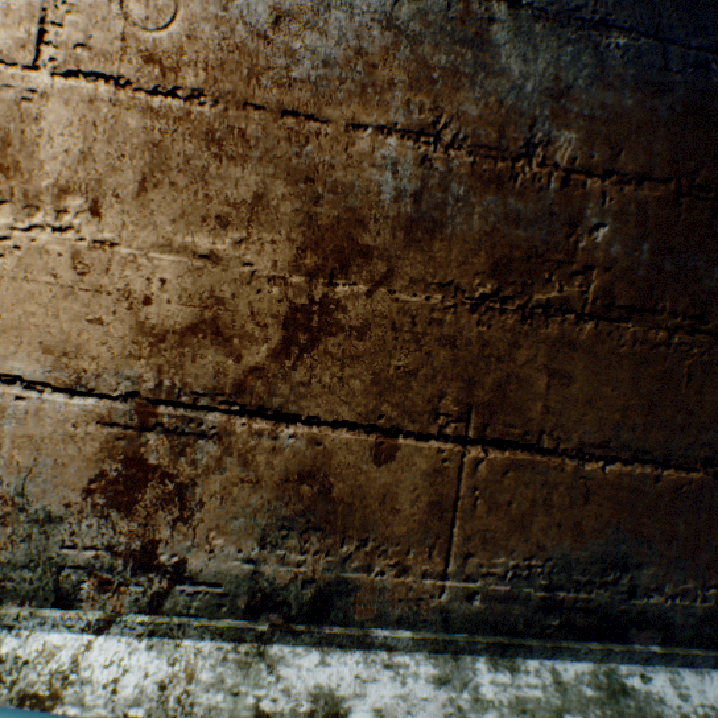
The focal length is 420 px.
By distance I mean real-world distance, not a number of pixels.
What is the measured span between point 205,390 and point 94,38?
747mm

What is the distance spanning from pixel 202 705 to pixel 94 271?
893 millimetres

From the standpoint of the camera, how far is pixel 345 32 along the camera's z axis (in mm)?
898

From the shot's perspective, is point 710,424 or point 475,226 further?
point 710,424

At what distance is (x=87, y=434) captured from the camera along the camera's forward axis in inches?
33.1

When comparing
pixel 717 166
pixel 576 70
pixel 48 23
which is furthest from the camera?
pixel 717 166

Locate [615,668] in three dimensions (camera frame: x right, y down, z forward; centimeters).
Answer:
(60, 72, 104)

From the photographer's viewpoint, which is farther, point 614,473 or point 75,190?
point 614,473

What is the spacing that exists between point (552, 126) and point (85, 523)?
134cm

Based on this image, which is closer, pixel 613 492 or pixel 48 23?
pixel 48 23

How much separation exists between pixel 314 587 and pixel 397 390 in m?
0.47

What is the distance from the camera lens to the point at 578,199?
1.01 metres

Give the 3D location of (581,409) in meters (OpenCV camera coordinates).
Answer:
(0.52, 0.12, 1.03)

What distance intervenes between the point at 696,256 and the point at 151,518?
1.39 metres

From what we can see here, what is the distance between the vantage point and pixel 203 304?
0.87 m

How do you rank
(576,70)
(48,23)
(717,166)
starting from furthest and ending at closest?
(717,166), (576,70), (48,23)

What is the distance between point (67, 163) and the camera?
81 centimetres

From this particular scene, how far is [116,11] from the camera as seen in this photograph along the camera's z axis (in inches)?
32.2

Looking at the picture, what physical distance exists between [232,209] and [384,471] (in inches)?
25.9

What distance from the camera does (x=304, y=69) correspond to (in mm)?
887

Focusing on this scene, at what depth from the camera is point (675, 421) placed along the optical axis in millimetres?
1071

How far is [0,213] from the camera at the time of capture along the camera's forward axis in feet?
2.61

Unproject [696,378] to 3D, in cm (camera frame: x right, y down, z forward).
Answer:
(81, 5, 108)
